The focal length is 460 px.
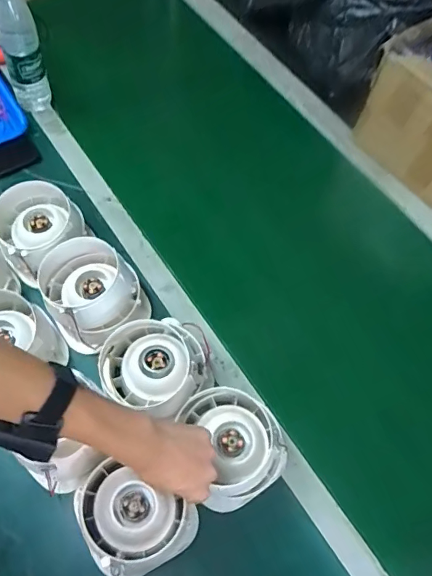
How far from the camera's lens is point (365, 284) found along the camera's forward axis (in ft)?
3.680

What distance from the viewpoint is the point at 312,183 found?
105.2 centimetres

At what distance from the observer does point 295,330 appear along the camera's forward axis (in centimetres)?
119.1

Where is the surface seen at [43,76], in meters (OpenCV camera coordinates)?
(-0.308, -0.373, 0.825)

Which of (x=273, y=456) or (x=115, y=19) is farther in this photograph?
(x=115, y=19)

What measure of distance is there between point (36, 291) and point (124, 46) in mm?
785

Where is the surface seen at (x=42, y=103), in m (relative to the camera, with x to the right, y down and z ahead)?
(-0.328, -0.346, 0.872)

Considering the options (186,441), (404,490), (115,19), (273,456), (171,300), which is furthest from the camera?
(115,19)

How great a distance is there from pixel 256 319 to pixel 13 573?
0.811m

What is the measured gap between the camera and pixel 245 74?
0.971 m

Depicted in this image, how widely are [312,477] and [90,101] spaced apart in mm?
1076

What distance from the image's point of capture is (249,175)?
105.9 cm

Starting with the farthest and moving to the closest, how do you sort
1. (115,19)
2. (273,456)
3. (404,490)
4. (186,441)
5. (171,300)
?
(115,19)
(404,490)
(171,300)
(273,456)
(186,441)

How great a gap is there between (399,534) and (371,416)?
261 mm

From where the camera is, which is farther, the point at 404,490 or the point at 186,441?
the point at 404,490

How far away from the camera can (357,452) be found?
3.727 ft

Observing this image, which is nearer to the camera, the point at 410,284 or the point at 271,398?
the point at 410,284

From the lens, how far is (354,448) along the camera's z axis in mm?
1142

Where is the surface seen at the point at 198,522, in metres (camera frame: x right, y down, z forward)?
(-0.022, 0.289, 0.549)

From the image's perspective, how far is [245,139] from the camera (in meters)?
1.028

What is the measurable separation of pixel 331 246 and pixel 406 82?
425 millimetres

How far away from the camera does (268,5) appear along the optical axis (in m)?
0.956

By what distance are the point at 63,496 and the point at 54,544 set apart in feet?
0.186
